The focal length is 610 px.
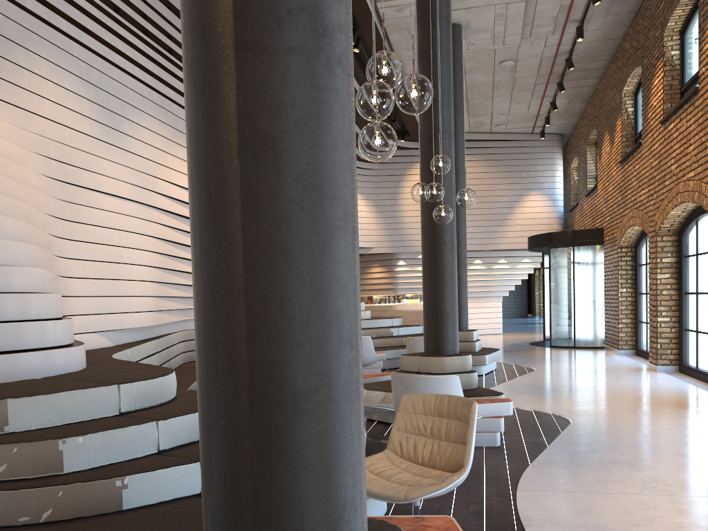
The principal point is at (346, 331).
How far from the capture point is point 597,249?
1397 cm

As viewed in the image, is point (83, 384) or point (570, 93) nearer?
point (83, 384)

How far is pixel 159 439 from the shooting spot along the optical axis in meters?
3.21

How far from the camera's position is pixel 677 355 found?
9.73 meters

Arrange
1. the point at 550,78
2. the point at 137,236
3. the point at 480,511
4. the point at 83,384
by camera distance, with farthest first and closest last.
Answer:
the point at 550,78 → the point at 137,236 → the point at 480,511 → the point at 83,384

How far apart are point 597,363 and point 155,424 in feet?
32.3

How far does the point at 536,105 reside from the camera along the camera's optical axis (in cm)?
1565

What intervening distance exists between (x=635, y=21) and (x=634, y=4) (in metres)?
0.50

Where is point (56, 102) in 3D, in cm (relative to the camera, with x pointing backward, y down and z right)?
(-569, -214, -271)

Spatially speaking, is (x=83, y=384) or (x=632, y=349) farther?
(x=632, y=349)

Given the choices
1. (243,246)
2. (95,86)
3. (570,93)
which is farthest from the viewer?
(570,93)

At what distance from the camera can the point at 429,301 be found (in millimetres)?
6480

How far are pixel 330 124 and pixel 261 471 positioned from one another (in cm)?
72

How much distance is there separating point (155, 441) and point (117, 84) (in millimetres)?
4969

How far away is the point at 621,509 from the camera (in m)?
3.71

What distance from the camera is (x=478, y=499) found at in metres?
3.99

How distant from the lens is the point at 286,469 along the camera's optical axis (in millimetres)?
1224

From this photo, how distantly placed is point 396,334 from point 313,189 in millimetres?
11156

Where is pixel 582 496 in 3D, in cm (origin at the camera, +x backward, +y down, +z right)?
(-396, 107, 153)

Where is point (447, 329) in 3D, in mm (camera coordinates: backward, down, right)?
(-6447, -21, 1066)

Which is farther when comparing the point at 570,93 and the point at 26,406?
the point at 570,93

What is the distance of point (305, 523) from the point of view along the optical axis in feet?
4.06

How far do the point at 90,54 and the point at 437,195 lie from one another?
12.8 feet
